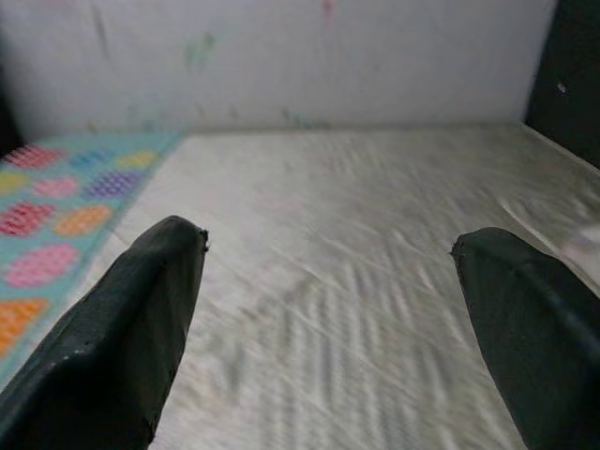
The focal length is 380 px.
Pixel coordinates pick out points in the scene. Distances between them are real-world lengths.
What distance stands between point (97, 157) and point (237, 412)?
99.7 cm

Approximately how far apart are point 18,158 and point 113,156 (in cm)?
29.2

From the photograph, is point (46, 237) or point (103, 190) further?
point (103, 190)

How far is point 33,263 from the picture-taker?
77.7 cm

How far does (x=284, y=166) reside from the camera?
1.115 m

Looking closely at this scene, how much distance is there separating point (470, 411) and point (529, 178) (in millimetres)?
738

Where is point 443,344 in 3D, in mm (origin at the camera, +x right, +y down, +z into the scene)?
(218, 186, 577)

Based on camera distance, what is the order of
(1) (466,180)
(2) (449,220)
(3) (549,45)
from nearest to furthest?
(2) (449,220)
(1) (466,180)
(3) (549,45)

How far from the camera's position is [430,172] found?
104.7 cm

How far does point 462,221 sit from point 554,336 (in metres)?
0.847

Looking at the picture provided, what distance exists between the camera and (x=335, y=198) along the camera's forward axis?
0.948 metres

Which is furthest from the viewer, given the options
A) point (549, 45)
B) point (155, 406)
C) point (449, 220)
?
point (549, 45)

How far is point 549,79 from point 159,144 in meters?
1.270

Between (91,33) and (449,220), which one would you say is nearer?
(449,220)

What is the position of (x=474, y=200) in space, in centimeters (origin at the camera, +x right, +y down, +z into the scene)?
(42.4, -5.3, 92.4)

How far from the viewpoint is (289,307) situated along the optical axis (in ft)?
2.128

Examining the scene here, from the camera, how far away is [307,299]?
0.664 metres

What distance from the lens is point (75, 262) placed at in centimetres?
77.9

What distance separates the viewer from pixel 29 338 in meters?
0.617

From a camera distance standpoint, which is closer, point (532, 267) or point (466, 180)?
point (532, 267)

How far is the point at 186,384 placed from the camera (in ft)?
1.753

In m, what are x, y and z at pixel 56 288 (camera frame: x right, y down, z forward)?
(-0.458, 0.125, 0.717)

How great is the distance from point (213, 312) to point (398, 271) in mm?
346
